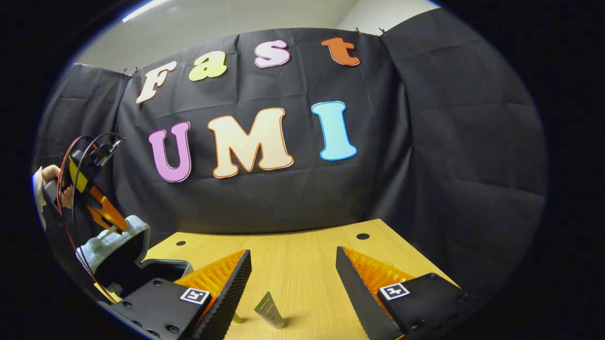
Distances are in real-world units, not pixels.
The direct distance between the spot at (425, 204) and the spot at (336, 60) works out to 108 cm.
The camera is separated from the spot at (415, 269) by 36 cm.
The photo places the spot at (425, 90) at a depth of 68 cm.
From the camera, the spot at (336, 60) is more distant than the spot at (170, 167) by 15 cm.
The distance from the camera to the spot at (280, 247) is 64 cm.
